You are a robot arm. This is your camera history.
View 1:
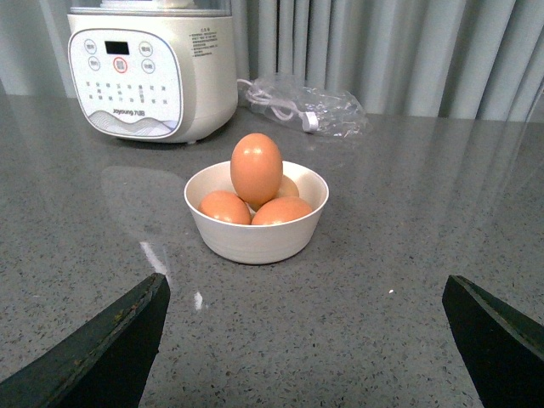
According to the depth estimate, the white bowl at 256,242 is 25 cm from the camera.
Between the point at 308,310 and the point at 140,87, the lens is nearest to the point at 308,310.
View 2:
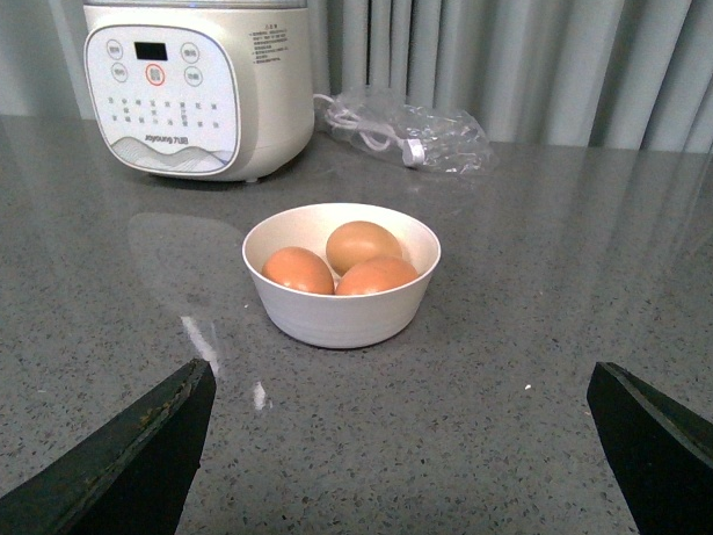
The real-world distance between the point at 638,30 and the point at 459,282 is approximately 51 cm.
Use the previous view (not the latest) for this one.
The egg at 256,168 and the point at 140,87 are 25 cm apart.
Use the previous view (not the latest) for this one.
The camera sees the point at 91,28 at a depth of 40 cm.
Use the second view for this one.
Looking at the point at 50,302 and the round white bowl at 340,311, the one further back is the point at 50,302.
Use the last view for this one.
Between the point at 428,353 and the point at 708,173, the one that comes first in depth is the point at 428,353.
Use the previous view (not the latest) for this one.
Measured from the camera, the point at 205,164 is 44 cm away.
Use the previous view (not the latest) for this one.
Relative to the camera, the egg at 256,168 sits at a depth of 26 cm.
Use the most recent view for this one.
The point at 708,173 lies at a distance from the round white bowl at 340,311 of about 57 cm.
